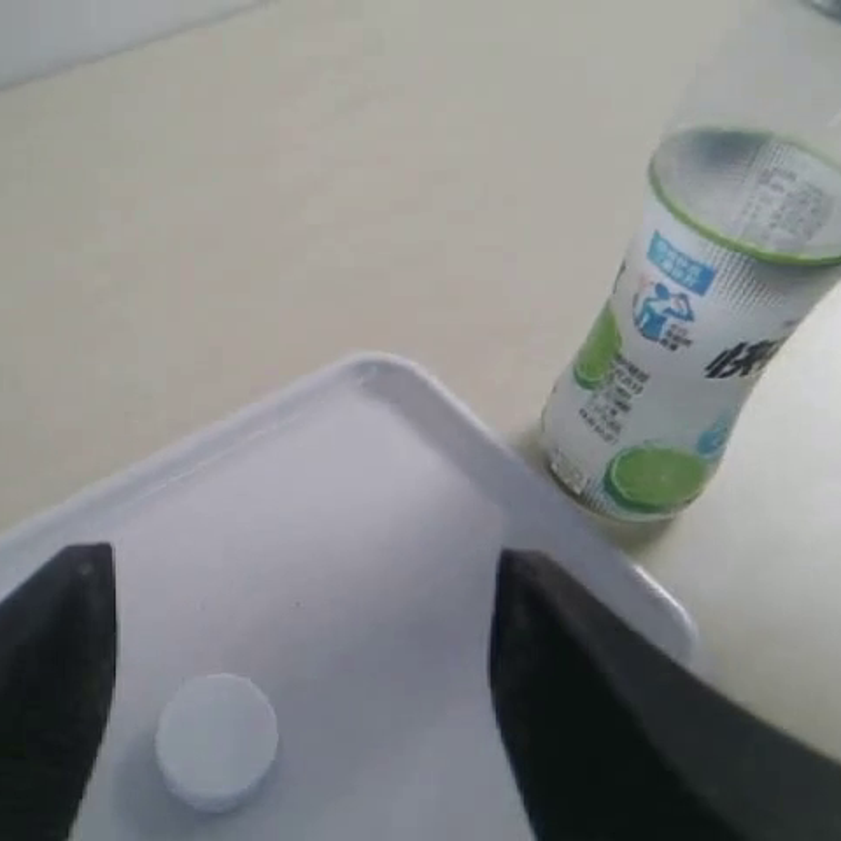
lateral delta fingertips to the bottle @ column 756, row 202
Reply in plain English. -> Centering the tool tip on the bottle calls for a sideways translation of 12.4 centimetres right.
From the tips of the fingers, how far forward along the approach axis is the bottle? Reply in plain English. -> The approach depth from the fingertips to the bottle is about 14.3 centimetres.
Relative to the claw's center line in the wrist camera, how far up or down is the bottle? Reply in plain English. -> Viewed through the wrist-mounted camera, the bottle is displaced vertically from the gripper's boresight by 3.4 centimetres up.
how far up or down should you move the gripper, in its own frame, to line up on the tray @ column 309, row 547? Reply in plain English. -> The up/down move of the end effector in its own frame that lines it up with the tray @ column 309, row 547 is 11.0 centimetres down.
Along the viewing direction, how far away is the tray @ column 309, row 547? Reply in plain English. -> The scene depth at the tray is 34.2 centimetres.
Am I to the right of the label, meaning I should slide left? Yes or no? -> No
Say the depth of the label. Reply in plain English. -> The distance from the camera to the label is 27.2 centimetres.
